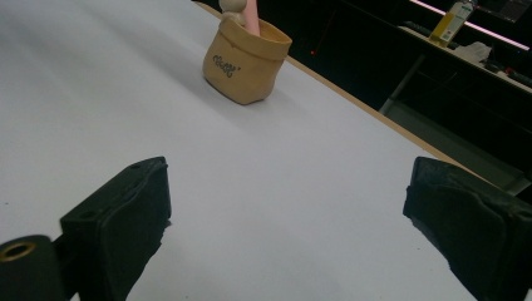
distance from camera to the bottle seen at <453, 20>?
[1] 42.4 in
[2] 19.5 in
1
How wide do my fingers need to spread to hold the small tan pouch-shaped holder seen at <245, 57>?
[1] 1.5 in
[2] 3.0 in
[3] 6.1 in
2
